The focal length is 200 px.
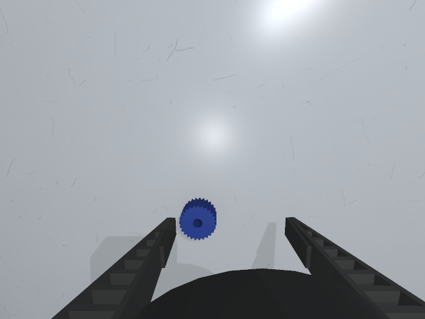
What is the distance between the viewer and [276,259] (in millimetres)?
168

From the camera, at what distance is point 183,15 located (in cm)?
13.5

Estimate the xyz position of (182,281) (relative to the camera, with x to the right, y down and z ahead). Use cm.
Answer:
(-2.7, 10.8, 17.4)

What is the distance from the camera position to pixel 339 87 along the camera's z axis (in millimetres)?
141

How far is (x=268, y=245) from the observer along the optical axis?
166mm

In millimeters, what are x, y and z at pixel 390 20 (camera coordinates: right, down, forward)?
(119, -93, 133)

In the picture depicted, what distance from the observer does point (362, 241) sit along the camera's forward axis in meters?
0.163

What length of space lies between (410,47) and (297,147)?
98 millimetres

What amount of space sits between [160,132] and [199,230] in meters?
0.079

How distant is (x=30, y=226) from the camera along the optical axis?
0.168 metres

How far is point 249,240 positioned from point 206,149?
0.084 meters

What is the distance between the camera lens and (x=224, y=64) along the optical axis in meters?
0.140

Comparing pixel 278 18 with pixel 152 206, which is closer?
pixel 278 18

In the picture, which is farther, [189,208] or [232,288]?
[189,208]

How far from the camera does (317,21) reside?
13.4 cm

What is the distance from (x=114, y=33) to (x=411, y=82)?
0.210 meters

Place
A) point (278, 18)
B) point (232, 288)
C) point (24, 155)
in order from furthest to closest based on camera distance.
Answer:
point (24, 155)
point (278, 18)
point (232, 288)
